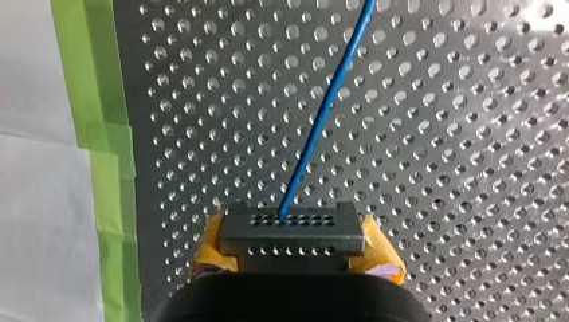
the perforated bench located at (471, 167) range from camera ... 302mm
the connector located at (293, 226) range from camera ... 121mm
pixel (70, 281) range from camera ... 422mm
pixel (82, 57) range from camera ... 318mm
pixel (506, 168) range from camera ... 298mm
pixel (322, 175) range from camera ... 324mm
